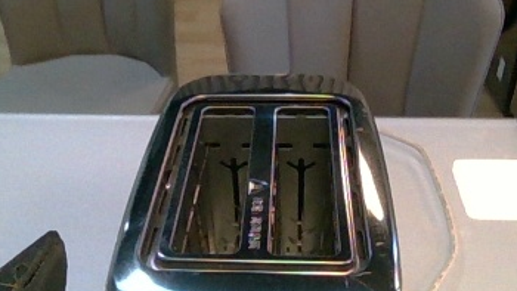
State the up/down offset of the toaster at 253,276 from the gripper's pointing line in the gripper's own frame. down: 14.1 cm
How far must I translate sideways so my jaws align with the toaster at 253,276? left: 1.1 cm
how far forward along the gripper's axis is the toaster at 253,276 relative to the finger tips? 13.9 cm
